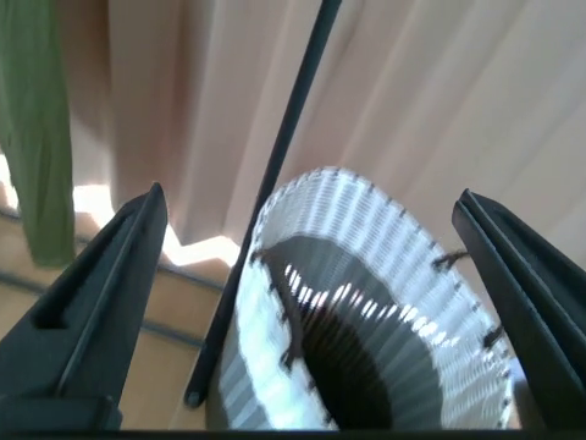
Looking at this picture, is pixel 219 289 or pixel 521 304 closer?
pixel 521 304

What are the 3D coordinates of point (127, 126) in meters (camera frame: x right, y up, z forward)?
(-0.346, 0.195, 0.815)

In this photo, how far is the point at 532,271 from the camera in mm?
119

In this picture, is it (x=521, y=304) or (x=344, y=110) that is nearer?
(x=521, y=304)

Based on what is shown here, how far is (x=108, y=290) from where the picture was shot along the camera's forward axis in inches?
4.33

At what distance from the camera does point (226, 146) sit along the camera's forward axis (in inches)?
32.98

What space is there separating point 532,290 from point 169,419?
78.3 centimetres

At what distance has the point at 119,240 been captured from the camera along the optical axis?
0.13 metres

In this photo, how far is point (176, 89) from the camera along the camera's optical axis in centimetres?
75.3

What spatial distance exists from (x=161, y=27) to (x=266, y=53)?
0.18 meters

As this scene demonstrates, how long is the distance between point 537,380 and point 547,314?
2.0cm

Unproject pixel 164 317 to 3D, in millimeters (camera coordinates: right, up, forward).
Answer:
(-284, -213, 862)

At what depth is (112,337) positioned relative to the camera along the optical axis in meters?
0.11

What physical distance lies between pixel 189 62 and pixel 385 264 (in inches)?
19.80

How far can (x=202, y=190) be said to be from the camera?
0.94 m

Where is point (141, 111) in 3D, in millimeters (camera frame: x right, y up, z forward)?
(-307, 218, 788)

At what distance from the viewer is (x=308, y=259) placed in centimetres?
79.2

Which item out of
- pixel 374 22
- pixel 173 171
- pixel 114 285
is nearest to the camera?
pixel 114 285

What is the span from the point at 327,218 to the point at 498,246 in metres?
0.61

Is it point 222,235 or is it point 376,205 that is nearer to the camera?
point 376,205

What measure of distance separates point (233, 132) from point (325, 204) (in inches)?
9.69

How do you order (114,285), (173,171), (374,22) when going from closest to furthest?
(114,285) < (374,22) < (173,171)

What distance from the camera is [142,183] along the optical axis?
93.2 cm
